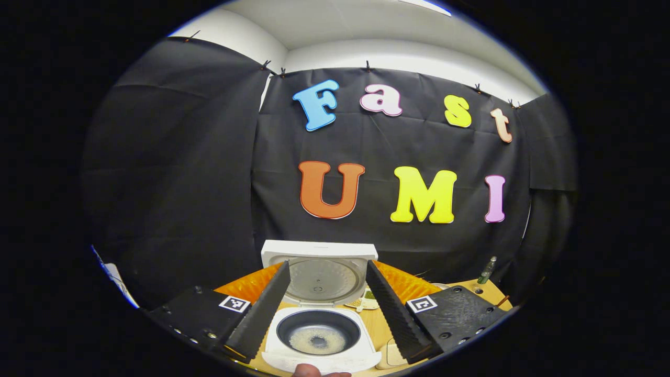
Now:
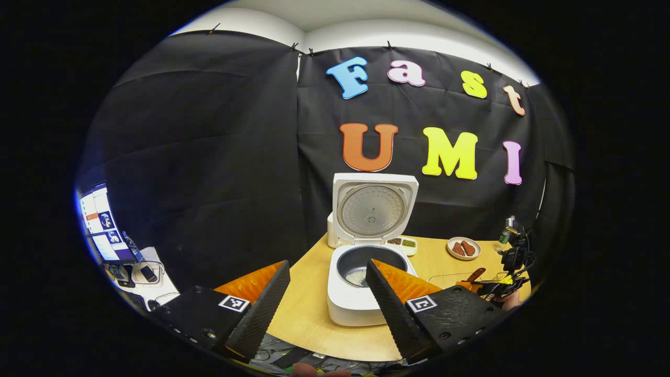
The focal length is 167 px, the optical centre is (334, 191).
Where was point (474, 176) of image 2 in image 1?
[450, 219]
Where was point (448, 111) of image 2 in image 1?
[425, 146]
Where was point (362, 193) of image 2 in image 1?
[304, 265]
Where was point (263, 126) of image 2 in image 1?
[214, 158]
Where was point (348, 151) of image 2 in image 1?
[306, 194]
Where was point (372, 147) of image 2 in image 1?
[334, 191]
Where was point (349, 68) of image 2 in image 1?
[319, 93]
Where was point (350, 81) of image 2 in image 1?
[317, 110]
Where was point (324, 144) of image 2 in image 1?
[281, 184]
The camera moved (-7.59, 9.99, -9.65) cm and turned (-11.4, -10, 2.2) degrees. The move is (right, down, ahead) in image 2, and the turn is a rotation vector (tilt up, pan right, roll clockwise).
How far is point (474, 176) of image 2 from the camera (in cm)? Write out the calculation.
Match in image 1: (450, 219)
Lens distortion: too large to triangulate
Estimated depth ~ 67.1 cm
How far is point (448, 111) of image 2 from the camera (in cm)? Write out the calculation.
Match in image 1: (425, 146)
Lens distortion: too large to triangulate
Estimated depth ~ 64.6 cm
